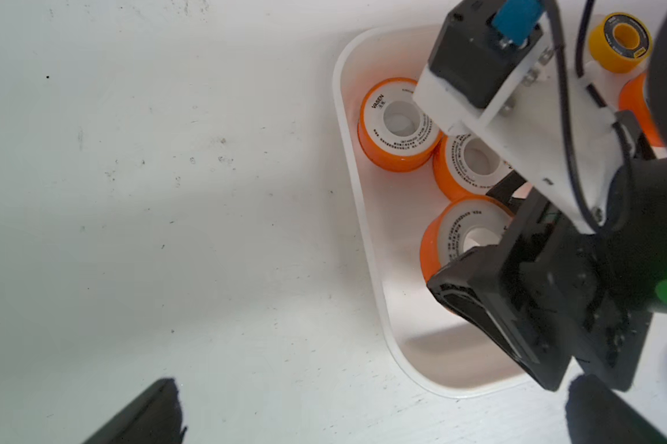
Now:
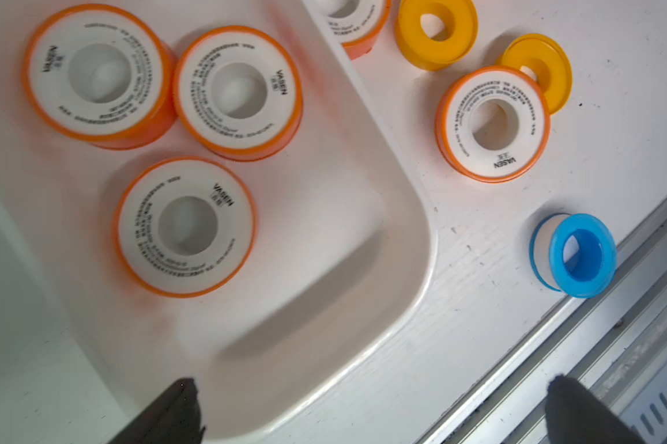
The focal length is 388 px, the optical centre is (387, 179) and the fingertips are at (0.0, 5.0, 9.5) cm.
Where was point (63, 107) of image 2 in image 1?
[375, 130]
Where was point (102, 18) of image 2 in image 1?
[411, 88]
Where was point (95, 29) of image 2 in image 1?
[406, 93]
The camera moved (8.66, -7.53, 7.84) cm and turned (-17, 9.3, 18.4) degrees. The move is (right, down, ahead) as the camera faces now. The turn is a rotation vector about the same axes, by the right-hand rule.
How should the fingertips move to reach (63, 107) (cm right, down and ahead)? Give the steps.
Match in image 1: (375, 130)
Lens distortion: small
Without the rotation = (375, 130) rotated by (17, -9.3, -18.4) degrees = (271, 22)
Shift in x = 271 − 63 = 208 px
Pixels from centre = 271 − 387 = -116 px
Depth = (focal length × move right − pixels from centre × move ahead) / shift = (388 × 8.66 − (-116) × 7.84) / 208 = (3360.08 − (-909.44)) / 208 = 4269.52 / 208 = 20.5 cm
Right of the camera ≈ -17.2 cm
Down from the camera ≈ -3.5 cm
From the fingertips = (right, down, depth) − fingertips = (-17.2, -3.5, 20.5) − (0.0, 5.0, 9.5) = (-17.2, -8.5, 11.0) cm
Between the fingers? no
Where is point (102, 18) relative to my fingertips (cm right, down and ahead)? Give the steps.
Match in image 1: (411, 88)
Lens distortion: small
Without the rotation = (411, 88) rotated by (17, -9.3, -18.4) degrees = (293, -39)
Shift in x = 293 − 102 = 191 px
Pixels from centre = 293 − 387 = -94 px
Depth = (focal length × move right − pixels from centre × move ahead) / shift = (388 × 8.66 − (-94) × 7.84) / 191 = (3360.08 − (-736.96)) / 191 = 4097.04 / 191 = 21.5 cm
Right of the camera ≈ -15.8 cm
Down from the camera ≈ -8.4 cm
From the fingertips = (right, down, depth) − fingertips = (-15.8, -8.4, 21.5) − (0.0, 5.0, 9.5) = (-15.8, -13.4, 12.0) cm
Between the fingers? no
